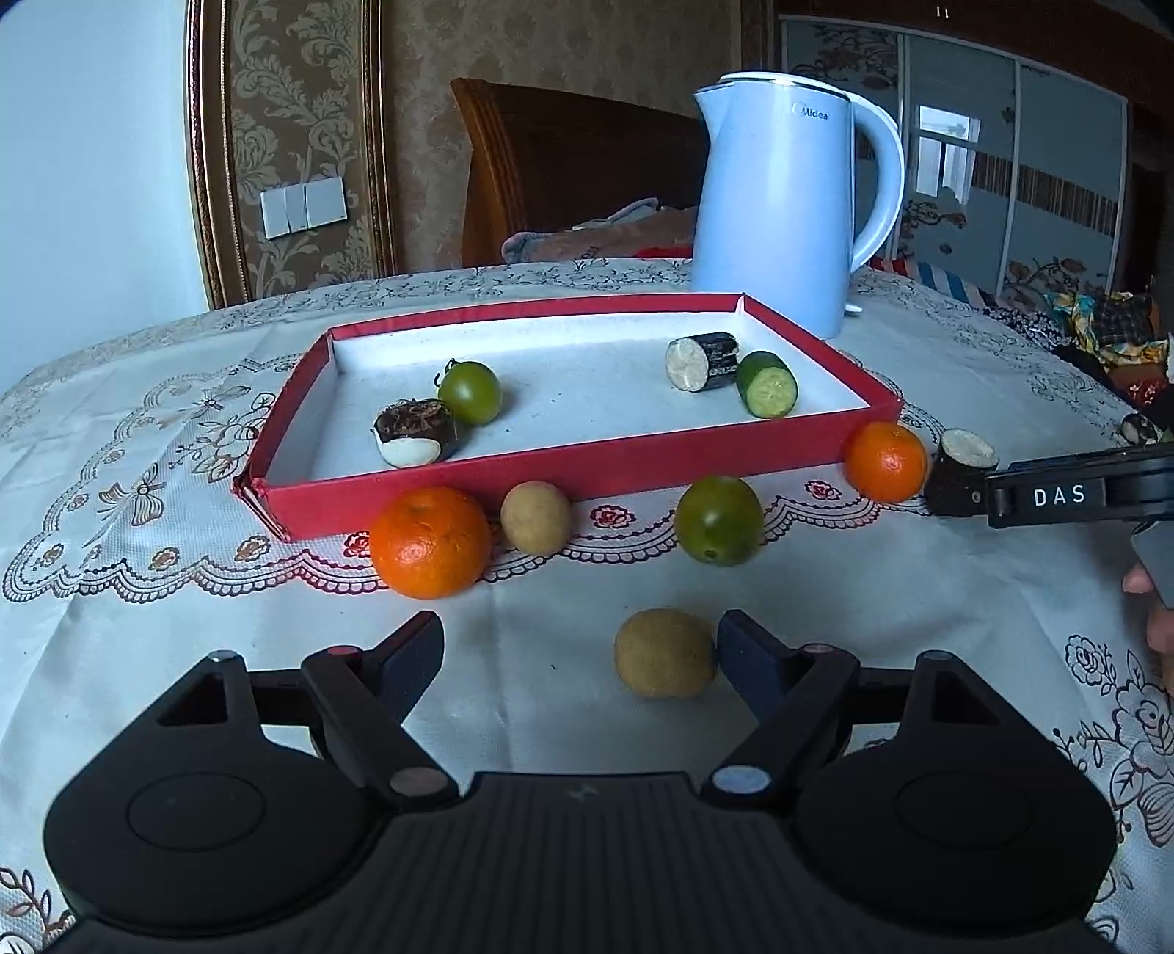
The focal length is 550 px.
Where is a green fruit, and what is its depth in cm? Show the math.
Position in the image: (719, 511)
Endpoints: (674, 521), (763, 521)
Apparent span = 763 − 674 = 89 px
Real span ≈ 3.4 cm
Depth = focal length × real span / apparent span = 550 × 3.4 / 89 = 21.0 cm
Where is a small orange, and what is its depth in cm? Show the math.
Position in the image: (434, 538)
Endpoints: (372, 559), (489, 526)
Apparent span = √((489 − 372)² + (559 − 526)²) = 122 px
Real span ≈ 4.3 cm
Depth = focal length × real span / apparent span = 550 × 4.3 / 122 = 19.4 cm
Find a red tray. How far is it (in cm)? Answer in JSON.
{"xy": [593, 419], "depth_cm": 30.1}
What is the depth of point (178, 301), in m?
0.714
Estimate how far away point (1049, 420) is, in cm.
33.5
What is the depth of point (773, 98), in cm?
34.1
